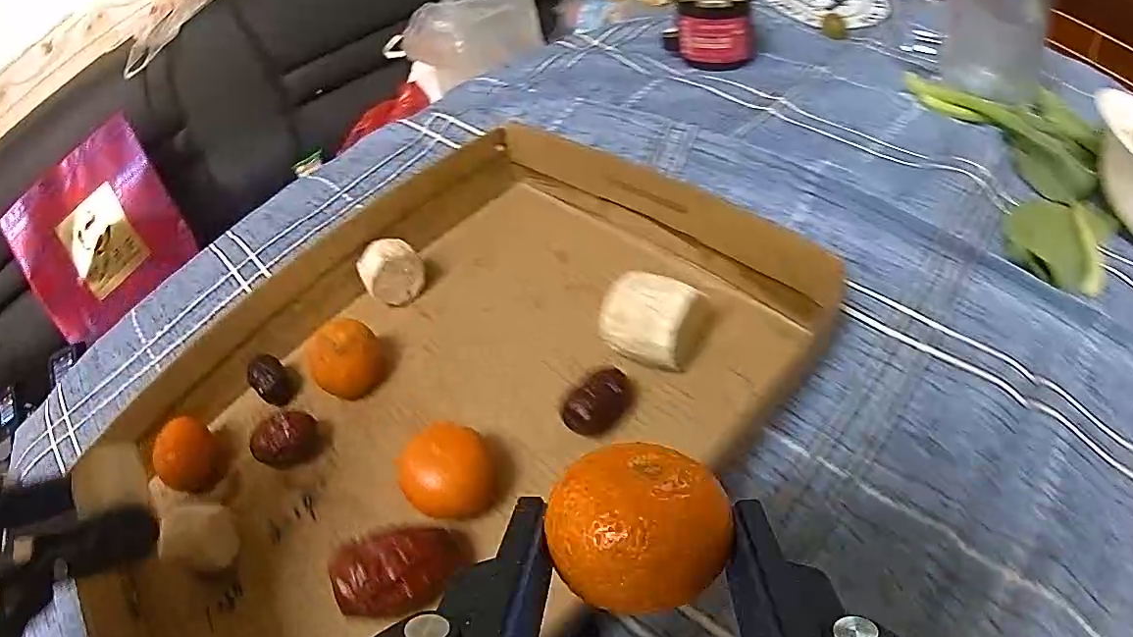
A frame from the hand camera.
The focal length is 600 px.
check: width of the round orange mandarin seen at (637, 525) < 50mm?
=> Yes
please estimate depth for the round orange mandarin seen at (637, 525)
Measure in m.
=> 0.102m
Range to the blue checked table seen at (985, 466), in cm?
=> 19.2cm
